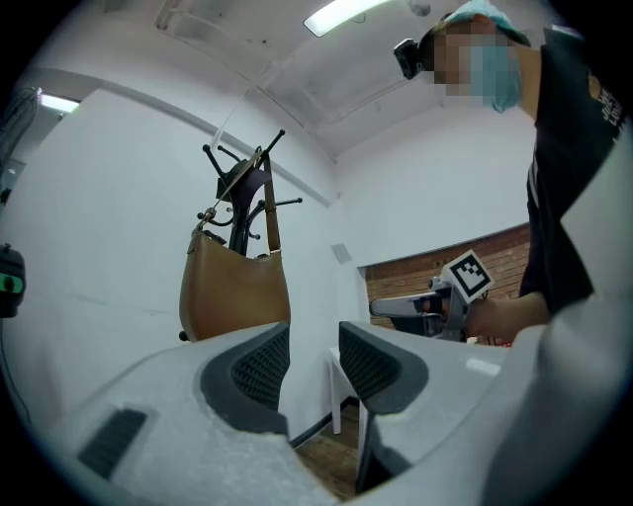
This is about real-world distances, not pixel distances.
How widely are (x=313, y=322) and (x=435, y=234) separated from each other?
4.295ft

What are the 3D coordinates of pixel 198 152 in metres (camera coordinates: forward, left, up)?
(0.655, 0.717, 0.595)

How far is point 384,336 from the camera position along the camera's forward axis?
80 millimetres

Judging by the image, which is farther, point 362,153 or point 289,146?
point 362,153

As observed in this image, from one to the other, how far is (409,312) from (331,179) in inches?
77.67

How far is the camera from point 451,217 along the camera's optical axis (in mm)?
1073

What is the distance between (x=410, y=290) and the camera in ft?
4.212

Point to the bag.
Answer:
[234, 292]

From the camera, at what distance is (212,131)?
71.9 centimetres

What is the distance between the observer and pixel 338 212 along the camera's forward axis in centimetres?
175.0

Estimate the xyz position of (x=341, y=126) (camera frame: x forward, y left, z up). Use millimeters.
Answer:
(1651, -322, 1696)

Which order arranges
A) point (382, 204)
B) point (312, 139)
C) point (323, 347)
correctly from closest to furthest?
1. point (323, 347)
2. point (382, 204)
3. point (312, 139)

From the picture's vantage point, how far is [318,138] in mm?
1828

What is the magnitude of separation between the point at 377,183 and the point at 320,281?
4.237 ft

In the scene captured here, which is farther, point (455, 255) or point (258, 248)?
point (455, 255)

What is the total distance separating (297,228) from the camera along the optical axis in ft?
3.944

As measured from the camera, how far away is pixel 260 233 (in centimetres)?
92.3

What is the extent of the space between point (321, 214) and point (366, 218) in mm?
497
